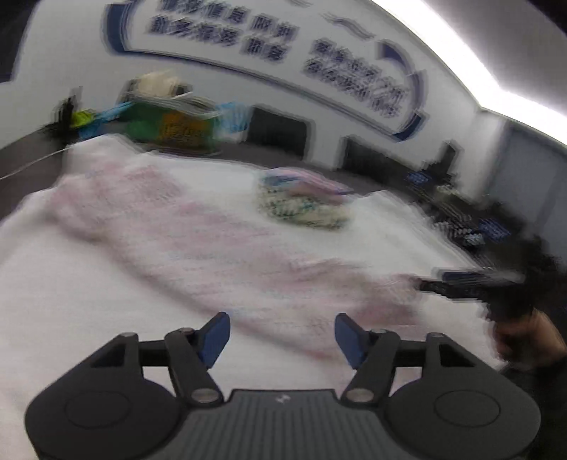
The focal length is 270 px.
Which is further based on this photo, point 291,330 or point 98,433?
point 291,330

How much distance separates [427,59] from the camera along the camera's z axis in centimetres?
237.2

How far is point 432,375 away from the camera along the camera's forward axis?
0.199ft

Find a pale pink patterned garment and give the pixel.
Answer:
(213, 241)

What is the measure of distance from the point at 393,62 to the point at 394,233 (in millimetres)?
3038

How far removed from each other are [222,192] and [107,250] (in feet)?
0.91

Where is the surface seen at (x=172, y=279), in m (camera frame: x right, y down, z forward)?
(-0.110, 0.023, 0.246)

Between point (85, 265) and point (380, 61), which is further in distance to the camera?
point (380, 61)

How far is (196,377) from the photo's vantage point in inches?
2.65

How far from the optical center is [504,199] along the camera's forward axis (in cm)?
300.5

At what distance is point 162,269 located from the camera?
0.25 metres

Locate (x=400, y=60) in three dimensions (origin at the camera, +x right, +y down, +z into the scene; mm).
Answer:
(1455, -2427, 2338)

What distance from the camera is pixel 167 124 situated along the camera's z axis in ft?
2.00

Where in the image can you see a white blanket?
[53, 318]

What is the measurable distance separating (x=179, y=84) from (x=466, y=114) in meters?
4.18

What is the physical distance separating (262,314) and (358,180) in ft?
3.75

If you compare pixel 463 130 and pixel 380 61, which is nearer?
pixel 380 61

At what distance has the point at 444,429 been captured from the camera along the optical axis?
0.134 feet

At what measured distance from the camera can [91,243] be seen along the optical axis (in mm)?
238
